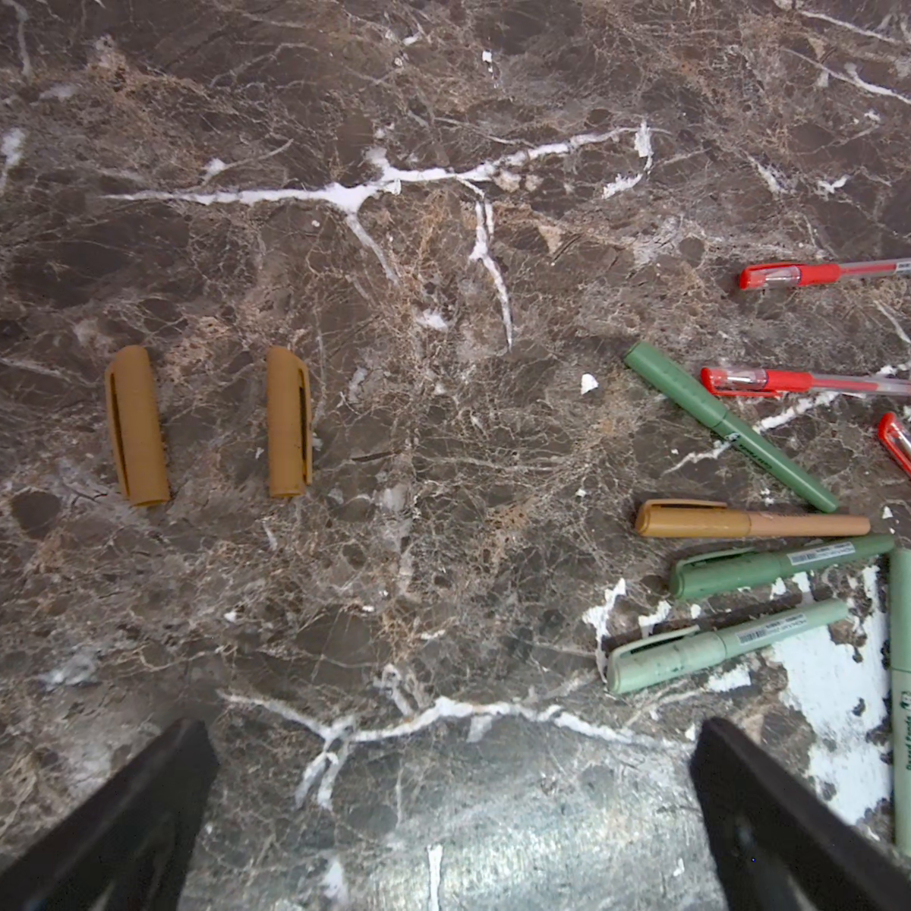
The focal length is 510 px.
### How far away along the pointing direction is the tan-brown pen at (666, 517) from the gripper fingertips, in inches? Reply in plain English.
Roughly 5.5 inches ahead of the tips.

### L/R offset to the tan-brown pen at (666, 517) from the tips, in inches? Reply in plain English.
About 4.2 inches to the right.

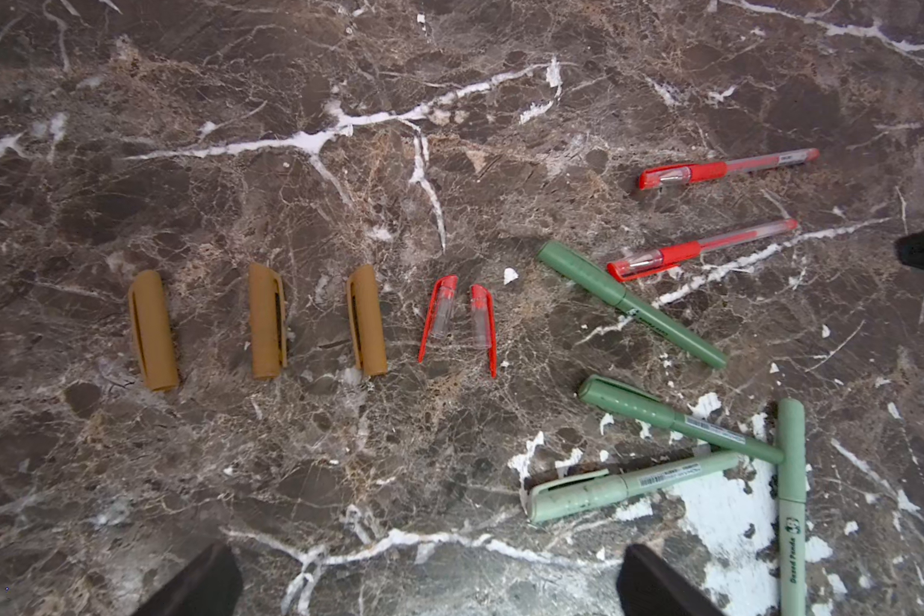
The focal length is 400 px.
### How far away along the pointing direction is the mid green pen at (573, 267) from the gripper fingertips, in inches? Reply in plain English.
Roughly 6.9 inches ahead of the tips.

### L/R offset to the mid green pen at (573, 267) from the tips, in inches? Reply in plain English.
About 3.7 inches to the right.

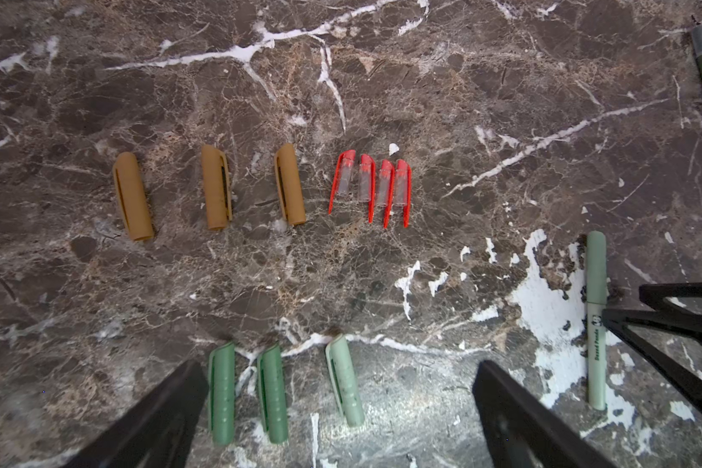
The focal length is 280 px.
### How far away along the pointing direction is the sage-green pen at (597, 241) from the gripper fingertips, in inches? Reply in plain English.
Roughly 5.9 inches ahead of the tips.

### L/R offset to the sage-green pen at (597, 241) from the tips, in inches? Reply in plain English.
About 9.2 inches to the right.

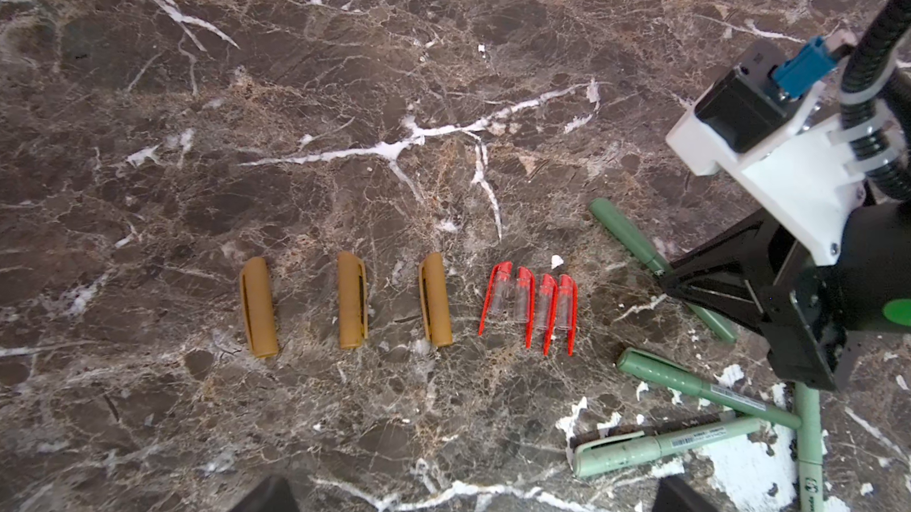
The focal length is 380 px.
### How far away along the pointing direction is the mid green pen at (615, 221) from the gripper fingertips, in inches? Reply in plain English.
Roughly 8.4 inches ahead of the tips.

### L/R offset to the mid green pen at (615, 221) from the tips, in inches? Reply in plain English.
About 4.5 inches to the right.

